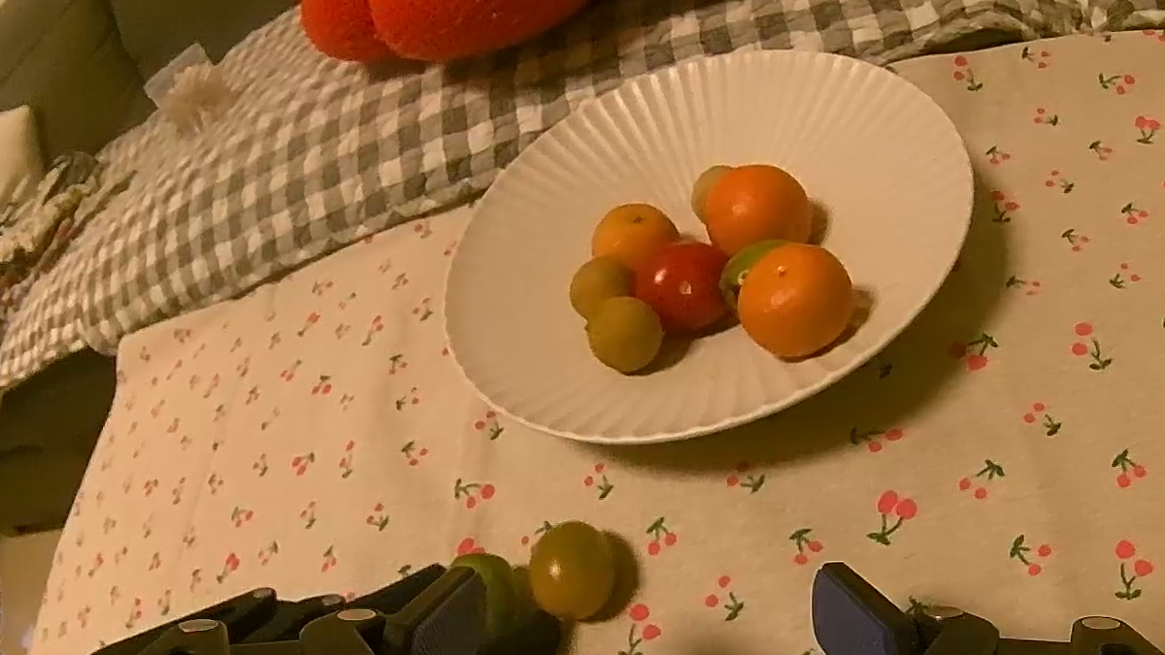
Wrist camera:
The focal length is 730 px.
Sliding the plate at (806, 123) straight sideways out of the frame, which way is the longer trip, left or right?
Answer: left
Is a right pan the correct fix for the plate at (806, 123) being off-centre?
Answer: yes
